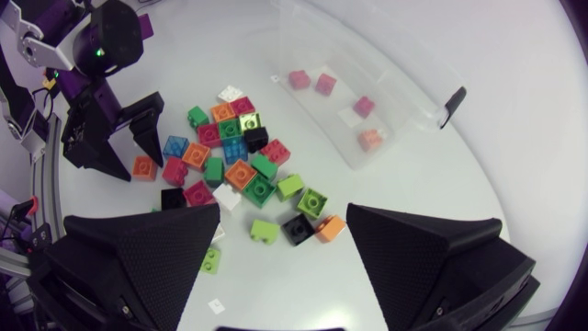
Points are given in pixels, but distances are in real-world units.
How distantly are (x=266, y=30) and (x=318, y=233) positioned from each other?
1.648ft

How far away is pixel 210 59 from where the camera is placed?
0.404m

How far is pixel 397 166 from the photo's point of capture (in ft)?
1.114

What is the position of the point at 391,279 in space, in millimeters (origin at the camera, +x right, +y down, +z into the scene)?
(41, 48, 62)

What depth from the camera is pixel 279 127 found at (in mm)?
341

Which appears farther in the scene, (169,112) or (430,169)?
(430,169)

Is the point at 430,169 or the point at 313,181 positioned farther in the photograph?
the point at 430,169

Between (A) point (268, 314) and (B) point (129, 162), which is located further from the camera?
(B) point (129, 162)

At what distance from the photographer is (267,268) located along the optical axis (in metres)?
0.236

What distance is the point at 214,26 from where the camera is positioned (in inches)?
18.83

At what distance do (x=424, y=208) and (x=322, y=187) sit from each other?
20.3cm

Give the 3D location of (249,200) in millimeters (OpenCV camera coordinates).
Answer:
(-49, 62, 274)

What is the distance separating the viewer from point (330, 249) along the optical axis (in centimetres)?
25.9

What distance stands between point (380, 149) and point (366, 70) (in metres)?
0.103

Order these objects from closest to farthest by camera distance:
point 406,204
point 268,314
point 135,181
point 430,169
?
point 268,314
point 135,181
point 406,204
point 430,169

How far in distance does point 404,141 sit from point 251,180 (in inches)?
12.15

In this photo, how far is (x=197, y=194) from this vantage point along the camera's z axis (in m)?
0.249

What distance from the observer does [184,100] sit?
34.0 centimetres

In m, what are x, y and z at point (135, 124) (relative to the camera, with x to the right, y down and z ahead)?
(-0.170, -0.035, 0.191)

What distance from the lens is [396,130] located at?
20.2 cm

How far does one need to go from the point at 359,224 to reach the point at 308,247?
0.185 metres

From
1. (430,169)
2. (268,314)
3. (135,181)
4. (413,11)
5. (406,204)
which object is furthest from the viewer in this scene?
(413,11)

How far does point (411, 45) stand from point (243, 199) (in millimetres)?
360
